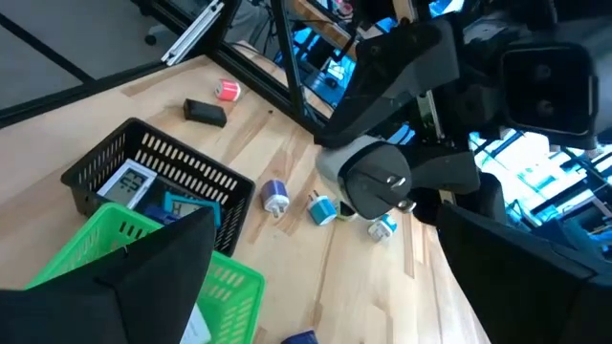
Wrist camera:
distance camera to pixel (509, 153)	166.0 inches
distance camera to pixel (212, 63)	24.4 inches
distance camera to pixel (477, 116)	6.7 inches
